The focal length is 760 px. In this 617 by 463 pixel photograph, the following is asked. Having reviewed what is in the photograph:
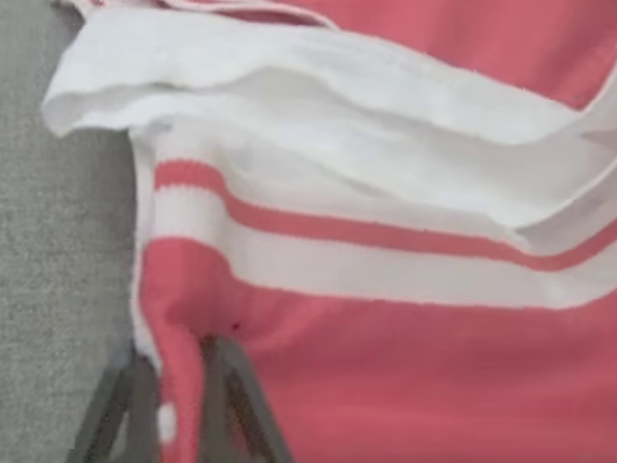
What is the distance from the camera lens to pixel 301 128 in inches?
5.80

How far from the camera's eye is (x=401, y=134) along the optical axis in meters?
0.15

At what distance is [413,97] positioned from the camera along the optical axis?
0.512 ft

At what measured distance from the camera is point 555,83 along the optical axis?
206 mm

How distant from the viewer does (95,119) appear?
0.14 m

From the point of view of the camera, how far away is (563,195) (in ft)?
0.53

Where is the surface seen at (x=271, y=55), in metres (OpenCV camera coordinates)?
(-0.007, -0.034, 0.150)

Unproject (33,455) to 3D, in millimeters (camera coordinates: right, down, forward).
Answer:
(-43, 36, 114)

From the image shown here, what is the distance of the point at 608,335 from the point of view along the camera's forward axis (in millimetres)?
146

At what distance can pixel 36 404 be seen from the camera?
11.9 cm

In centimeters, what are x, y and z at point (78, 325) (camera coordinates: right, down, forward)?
(-4.0, 1.6, 13.0)

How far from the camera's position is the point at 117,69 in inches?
5.59
